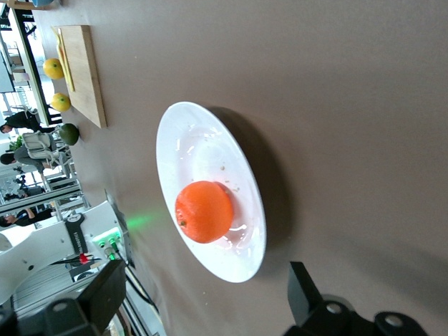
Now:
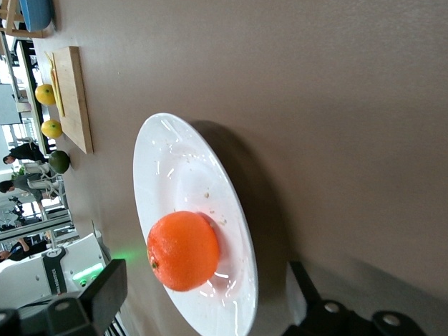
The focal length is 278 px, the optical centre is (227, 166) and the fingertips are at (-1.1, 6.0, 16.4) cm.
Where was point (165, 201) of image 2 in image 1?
[184, 173]
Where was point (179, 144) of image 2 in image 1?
[198, 126]
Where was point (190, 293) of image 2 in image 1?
[209, 244]
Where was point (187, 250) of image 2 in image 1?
[209, 211]
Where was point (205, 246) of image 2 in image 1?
[222, 208]
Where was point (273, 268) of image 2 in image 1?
[276, 224]
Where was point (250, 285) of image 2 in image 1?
[260, 238]
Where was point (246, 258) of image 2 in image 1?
[257, 216]
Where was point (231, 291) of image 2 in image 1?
[243, 242]
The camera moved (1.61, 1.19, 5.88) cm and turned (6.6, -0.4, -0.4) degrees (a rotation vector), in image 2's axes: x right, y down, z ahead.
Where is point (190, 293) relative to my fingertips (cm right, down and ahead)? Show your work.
In image 1: (209, 244)
Lens distortion: small, but the point shifts too little to triangulate reliably
Depth by eye ≈ 30.5 cm
Right of the camera = (x - centre x) * depth / focal length = (190 - 227) * 30.5 / 278 = -4.1 cm
Down from the camera = (y - centre y) * depth / focal length = (293 - 166) * 30.5 / 278 = 13.9 cm
From the fingertips = (right, down, depth) - fingertips = (-4.1, 13.9, 30.5) - (-1.1, 6.0, 16.4) = (-3.0, 7.9, 14.1) cm
Between the fingers? no
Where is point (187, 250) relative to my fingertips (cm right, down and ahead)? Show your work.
In image 1: (209, 211)
Lens distortion: small
Corrected for the turn = (209, 211) rotated by (-6.6, 0.4, 0.4) degrees = (210, 244)
Shift in x = 210 - 187 = 23 px
Pixels from centre = 210 - 227 = -17 px
Depth = (focal length * move right - pixels from centre * move ahead) / shift = (278 * 1.61 - (-17) * 5.88) / 23 = (447.58 - (-99.96)) / 23 = 547.54 / 23 = 23.8 cm
Right of the camera = (x - centre x) * depth / focal length = (187 - 227) * 23.8 / 278 = -3.4 cm
Down from the camera = (y - centre y) * depth / focal length = (250 - 166) * 23.8 / 278 = 7.2 cm
From the fingertips = (right, down, depth) - fingertips = (-3.4, 7.2, 23.8) - (-1.1, 6.0, 16.4) = (-2.3, 1.2, 7.4) cm
Between the fingers? no
